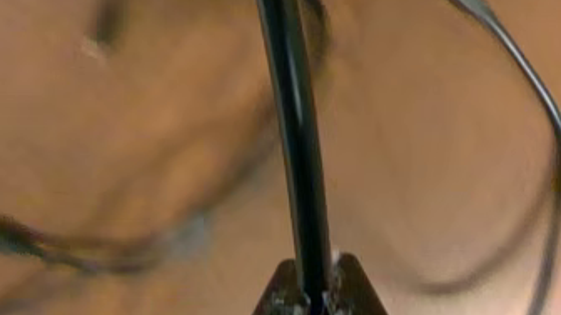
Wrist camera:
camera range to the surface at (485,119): 23.7 cm
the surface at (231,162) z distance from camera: 25.8 cm
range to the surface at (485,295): 23.8 cm
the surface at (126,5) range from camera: 26.6 cm
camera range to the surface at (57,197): 27.4 cm
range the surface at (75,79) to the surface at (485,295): 21.8 cm
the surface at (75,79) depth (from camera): 27.2 cm
